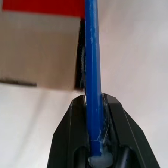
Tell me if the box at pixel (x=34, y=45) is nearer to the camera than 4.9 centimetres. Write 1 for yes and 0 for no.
0
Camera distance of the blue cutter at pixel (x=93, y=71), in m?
Roughly 0.071 metres.
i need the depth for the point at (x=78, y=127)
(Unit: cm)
6.3 centimetres, roughly.
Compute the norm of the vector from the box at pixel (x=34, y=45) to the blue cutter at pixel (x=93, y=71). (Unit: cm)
Around 6.3 centimetres.
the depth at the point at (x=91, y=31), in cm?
It's about 7.6 centimetres away.
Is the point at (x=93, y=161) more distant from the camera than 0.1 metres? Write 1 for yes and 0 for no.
0
